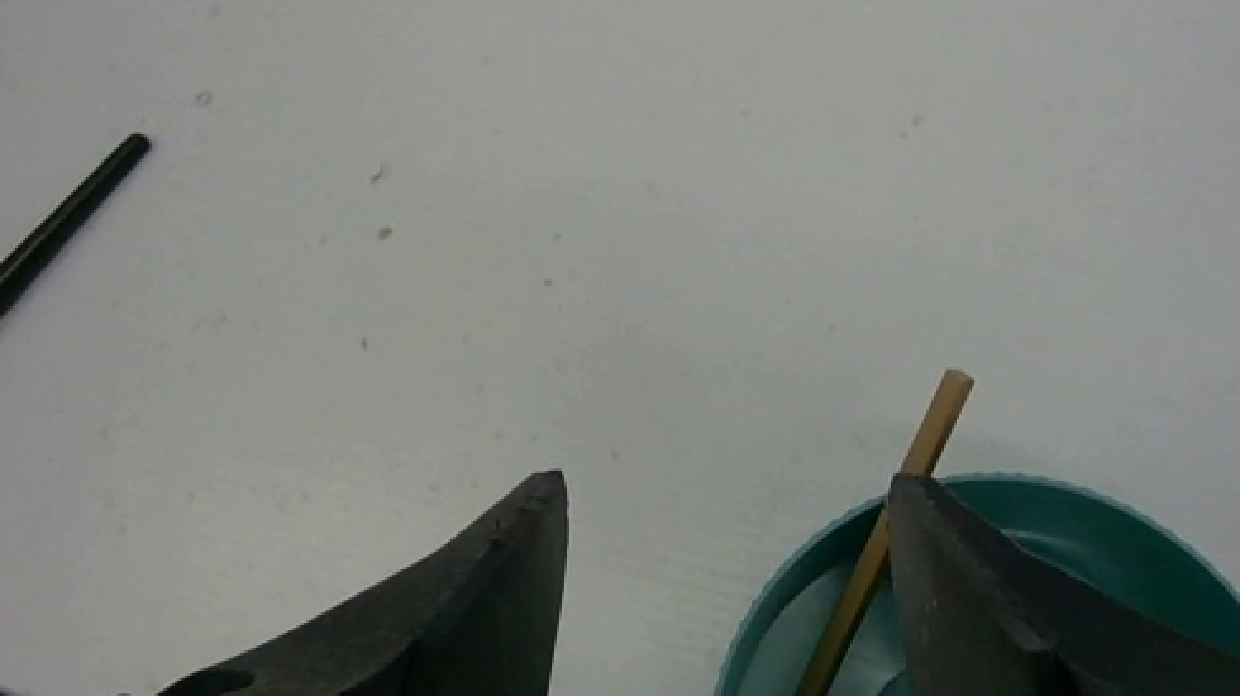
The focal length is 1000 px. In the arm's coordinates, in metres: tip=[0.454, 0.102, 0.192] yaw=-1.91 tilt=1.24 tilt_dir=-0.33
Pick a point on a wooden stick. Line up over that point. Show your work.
Wooden stick: pixel (957, 385)
Going straight down, the gripper lands at: (741, 609)
Offset right in the image ~ 0.054 m
Offset up in the image ~ 0.050 m
Image right, in the arm's axes = (cos(yaw), sin(yaw)) = (cos(-1.91), sin(-1.91)) = (-0.333, -0.943)
Image up, in the arm's axes = (-sin(yaw), cos(yaw)) = (0.943, -0.333)
Move = offset right * image right + offset up * image up = 0.054 * (-0.333, -0.943) + 0.050 * (0.943, -0.333) = (0.029, -0.068) m
New position = tip + move = (0.454, 0.102) + (0.029, -0.068) = (0.483, 0.034) m
Length of the move = sqrt(0.029**2 + (-0.068)**2) = 0.074 m
Lined up to begin with (within 0.02 m)? 0.074 >= 0.02, so no
